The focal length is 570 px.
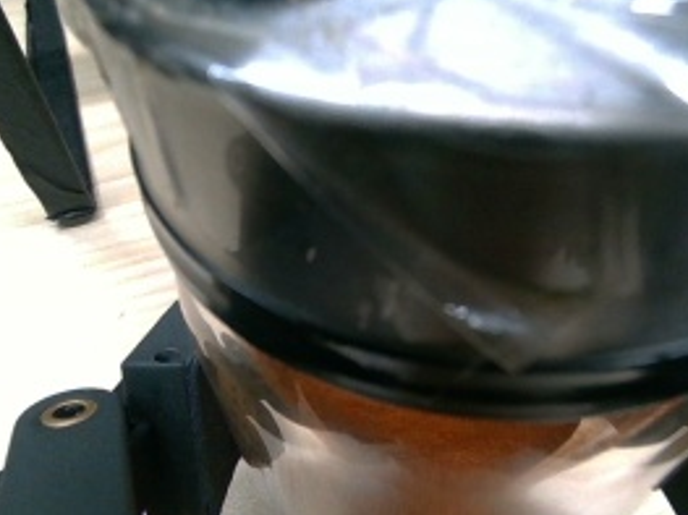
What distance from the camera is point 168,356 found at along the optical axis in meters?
0.077

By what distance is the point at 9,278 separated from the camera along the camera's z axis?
0.177m

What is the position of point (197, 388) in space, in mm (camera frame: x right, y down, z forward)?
(-19, 17, 76)

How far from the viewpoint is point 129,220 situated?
0.638ft

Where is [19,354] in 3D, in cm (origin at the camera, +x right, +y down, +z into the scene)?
(-8.8, 2.6, 15.8)

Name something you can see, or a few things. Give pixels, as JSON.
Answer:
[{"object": "jar", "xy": [453, 393]}]

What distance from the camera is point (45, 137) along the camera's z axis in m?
0.182

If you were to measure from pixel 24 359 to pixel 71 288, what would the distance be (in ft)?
0.083

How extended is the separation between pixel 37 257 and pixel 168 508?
0.133 m

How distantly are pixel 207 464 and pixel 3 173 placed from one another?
18.2cm

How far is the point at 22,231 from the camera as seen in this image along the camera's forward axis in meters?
0.192

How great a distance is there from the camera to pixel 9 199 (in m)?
0.203

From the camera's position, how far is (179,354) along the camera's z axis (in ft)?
0.255

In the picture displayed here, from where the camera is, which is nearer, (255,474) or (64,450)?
(64,450)

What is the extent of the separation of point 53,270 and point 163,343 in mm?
117

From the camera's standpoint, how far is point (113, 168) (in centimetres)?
21.4

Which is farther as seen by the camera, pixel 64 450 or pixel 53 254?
pixel 53 254

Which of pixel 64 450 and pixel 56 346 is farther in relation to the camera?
pixel 56 346
